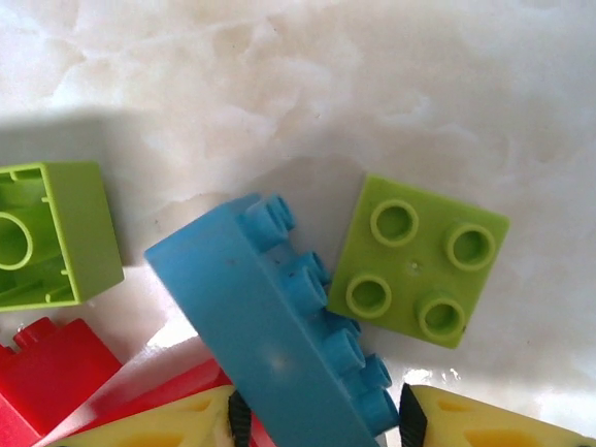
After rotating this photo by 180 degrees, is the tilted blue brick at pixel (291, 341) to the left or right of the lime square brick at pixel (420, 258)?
right

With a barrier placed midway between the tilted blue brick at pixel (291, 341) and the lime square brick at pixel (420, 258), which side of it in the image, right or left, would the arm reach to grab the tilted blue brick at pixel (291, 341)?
left

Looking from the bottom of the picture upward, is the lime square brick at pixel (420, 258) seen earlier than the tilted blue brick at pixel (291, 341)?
no

